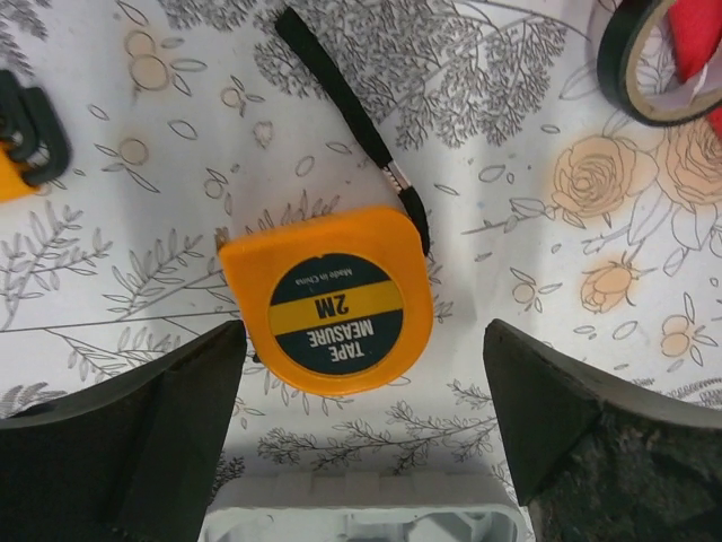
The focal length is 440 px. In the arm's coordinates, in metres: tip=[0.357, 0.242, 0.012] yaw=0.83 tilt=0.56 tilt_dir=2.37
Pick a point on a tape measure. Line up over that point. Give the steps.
Tape measure: pixel (332, 290)
Where the gripper would land: (362, 331)
Error right in the image ≈ -0.008 m
Error up in the image ≈ 0.018 m
Image right, in the arm's axes = (cos(yaw), sin(yaw)) = (cos(0.83), sin(0.83)) = (0.675, 0.738)
Image up, in the arm's axes = (-sin(yaw), cos(yaw)) = (-0.738, 0.675)
Move = error right · image right + error up · image up = -0.008 · (0.675, 0.738) + 0.018 · (-0.738, 0.675) = (-0.019, 0.006) m
New position = tip + move = (0.357, 0.242) + (-0.019, 0.006) = (0.338, 0.248) m
Length of the move = √((-0.019)² + 0.006²) = 0.01992 m
Lined up already (within 0.02 m)? 0.01992 < 0.02, so yes
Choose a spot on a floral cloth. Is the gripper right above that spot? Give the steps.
Floral cloth: pixel (575, 219)
Where the gripper would land: (362, 331)
Error right in the image ≈ 0.072 m
Error up in the image ≈ 0.036 m
Image right, in the arm's axes = (cos(yaw), sin(yaw)) = (cos(0.83), sin(0.83)) = (0.675, 0.738)
Image up, in the arm's axes = (-sin(yaw), cos(yaw)) = (-0.738, 0.675)
Move = error right · image right + error up · image up = 0.072 · (0.675, 0.738) + 0.036 · (-0.738, 0.675) = (0.022, 0.077) m
New position = tip + move = (0.357, 0.242) + (0.022, 0.077) = (0.379, 0.319) m
Length of the move = √(0.022² + 0.077²) = 0.080 m
Lined up (within 0.02 m)? 0.080 ≥ 0.02, so no
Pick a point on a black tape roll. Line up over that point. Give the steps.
Black tape roll: pixel (672, 107)
Where the gripper would land: (362, 331)
Error right in the image ≈ 0.091 m
Error up in the image ≈ 0.071 m
Image right, in the arm's axes = (cos(yaw), sin(yaw)) = (cos(0.83), sin(0.83)) = (0.675, 0.738)
Image up, in the arm's axes = (-sin(yaw), cos(yaw)) = (-0.738, 0.675)
Move = error right · image right + error up · image up = 0.091 · (0.675, 0.738) + 0.071 · (-0.738, 0.675) = (0.009, 0.115) m
New position = tip + move = (0.357, 0.242) + (0.009, 0.115) = (0.366, 0.357) m
Length of the move = √(0.009² + 0.115²) = 0.115 m
Lined up already (within 0.02 m)? 0.115 ≥ 0.02, so no
